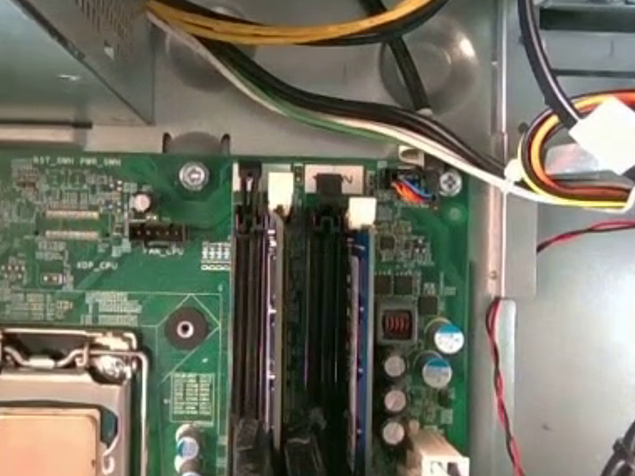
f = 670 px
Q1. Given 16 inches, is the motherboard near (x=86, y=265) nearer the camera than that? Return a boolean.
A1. True

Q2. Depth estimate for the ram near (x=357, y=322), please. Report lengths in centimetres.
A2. Somewhere near 17.3 centimetres.

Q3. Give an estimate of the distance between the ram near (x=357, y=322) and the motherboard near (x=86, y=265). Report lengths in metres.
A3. That's roughly 0.077 metres.

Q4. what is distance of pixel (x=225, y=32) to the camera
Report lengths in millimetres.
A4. Depth: 166 millimetres.

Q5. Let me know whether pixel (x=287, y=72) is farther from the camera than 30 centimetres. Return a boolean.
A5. False

